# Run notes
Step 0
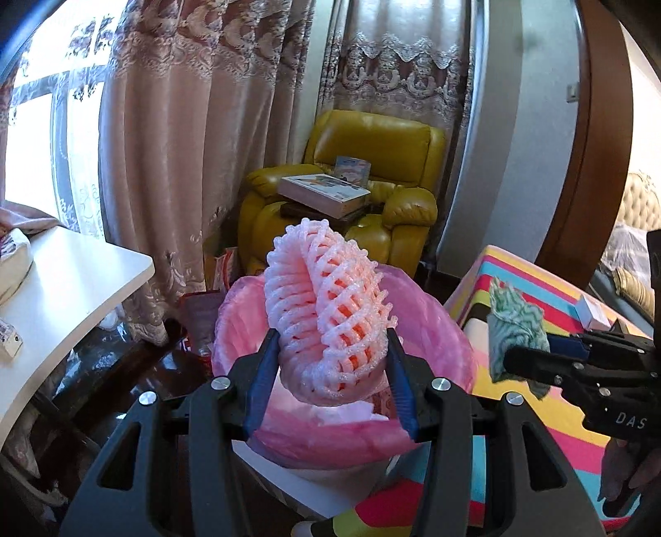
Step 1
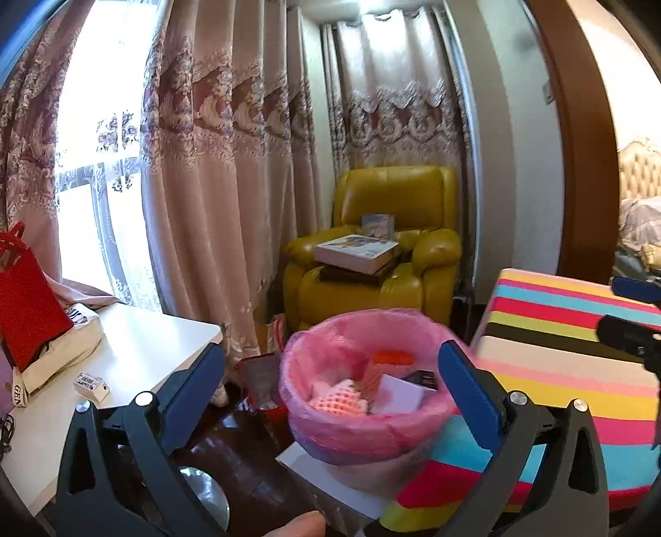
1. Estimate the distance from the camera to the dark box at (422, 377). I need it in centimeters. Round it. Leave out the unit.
34
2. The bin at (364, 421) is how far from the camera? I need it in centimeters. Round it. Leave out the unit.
21
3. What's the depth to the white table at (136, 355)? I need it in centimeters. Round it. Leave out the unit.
36
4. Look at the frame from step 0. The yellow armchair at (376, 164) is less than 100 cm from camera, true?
no
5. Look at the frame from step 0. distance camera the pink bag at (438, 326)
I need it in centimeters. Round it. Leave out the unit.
25
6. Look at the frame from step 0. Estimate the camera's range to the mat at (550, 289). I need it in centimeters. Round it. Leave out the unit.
41
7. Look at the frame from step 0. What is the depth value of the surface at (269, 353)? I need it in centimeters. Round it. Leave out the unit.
10
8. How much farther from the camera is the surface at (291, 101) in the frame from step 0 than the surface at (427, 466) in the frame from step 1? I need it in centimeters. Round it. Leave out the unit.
101
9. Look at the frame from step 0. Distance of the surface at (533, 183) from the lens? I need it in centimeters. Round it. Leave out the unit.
82
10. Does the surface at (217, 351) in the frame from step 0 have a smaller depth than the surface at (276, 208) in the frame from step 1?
yes
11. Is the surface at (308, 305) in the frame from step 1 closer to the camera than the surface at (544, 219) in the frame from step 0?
no
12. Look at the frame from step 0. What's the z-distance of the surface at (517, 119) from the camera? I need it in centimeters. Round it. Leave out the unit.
101
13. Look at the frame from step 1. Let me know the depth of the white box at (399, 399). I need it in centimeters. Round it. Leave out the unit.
33
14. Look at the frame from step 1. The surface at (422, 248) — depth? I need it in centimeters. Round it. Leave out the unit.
108
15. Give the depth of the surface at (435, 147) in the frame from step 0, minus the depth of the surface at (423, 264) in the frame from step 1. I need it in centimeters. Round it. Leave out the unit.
28
